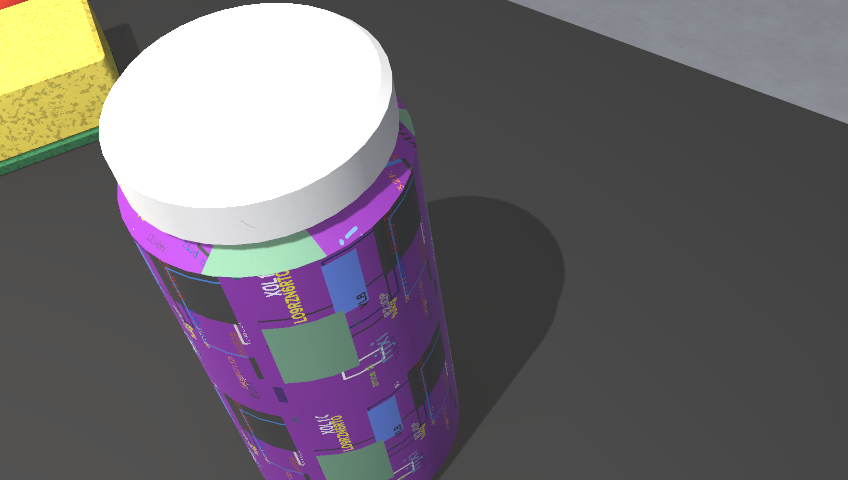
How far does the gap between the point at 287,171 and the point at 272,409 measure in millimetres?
77

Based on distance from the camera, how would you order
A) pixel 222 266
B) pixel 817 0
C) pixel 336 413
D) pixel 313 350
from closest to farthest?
pixel 222 266
pixel 313 350
pixel 336 413
pixel 817 0

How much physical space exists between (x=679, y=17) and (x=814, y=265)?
1542 mm

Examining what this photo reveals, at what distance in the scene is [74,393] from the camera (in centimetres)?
32.3

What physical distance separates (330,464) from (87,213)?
0.181 meters

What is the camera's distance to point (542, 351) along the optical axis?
313mm

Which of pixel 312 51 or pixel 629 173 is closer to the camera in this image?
pixel 312 51

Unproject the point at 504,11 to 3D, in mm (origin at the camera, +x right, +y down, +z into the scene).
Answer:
(37, -104, 430)

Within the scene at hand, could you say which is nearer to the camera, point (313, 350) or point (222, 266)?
point (222, 266)

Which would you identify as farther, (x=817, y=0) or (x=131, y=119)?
(x=817, y=0)

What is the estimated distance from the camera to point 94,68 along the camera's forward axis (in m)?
0.379

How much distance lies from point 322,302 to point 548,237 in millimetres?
160

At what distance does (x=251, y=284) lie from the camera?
0.190 metres

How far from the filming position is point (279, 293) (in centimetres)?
19.3

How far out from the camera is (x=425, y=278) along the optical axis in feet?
0.745

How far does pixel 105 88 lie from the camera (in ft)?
1.272

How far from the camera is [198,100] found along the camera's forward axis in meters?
0.194

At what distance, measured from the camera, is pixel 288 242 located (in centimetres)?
18.8

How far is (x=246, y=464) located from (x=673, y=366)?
14.0 centimetres

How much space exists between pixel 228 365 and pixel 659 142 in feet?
0.696

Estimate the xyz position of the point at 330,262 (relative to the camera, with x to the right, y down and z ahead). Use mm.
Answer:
(-19, 5, 191)

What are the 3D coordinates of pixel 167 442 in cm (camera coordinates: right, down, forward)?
(-8.3, 6.6, 30.7)

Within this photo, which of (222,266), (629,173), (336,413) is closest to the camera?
(222,266)
